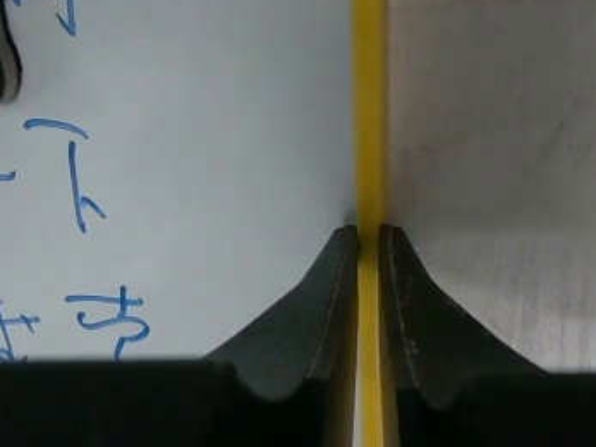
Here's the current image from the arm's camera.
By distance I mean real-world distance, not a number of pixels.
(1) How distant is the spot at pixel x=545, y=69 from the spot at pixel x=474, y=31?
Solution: 1.5 centimetres
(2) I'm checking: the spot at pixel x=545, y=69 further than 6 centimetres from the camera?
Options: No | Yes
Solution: Yes
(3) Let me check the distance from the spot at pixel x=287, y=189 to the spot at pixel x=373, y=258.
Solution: 2.6 centimetres
